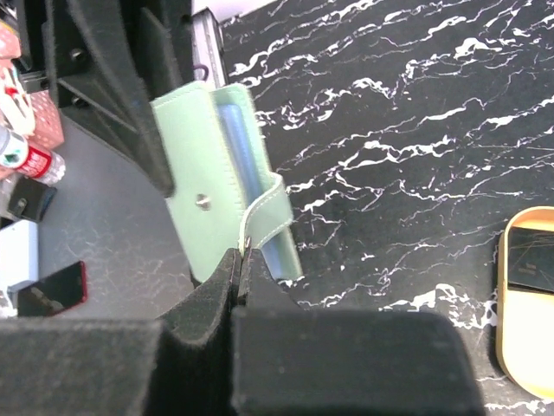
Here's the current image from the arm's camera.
the depth at pixel [267, 91]? Don't use digits.
Six hundred twenty-eight millimetres
Which one is deeper in the image, pixel [161, 58] or pixel [300, 220]?
Pixel [300, 220]
Is pixel [31, 136] nearer the camera than pixel [496, 165] is? Answer yes or no.
No
Where along the depth axis is pixel [311, 128], counting from the camera? Don't use digits.
Five hundred seventy-seven millimetres
